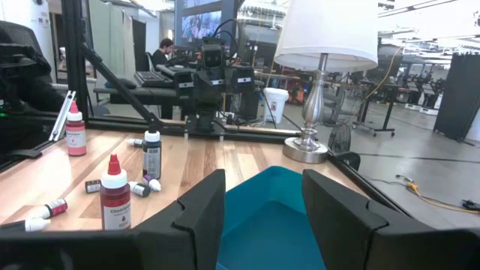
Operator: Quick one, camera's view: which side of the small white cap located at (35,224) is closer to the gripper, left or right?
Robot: Right
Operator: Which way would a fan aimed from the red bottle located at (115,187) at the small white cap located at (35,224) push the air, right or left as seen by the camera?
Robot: Left
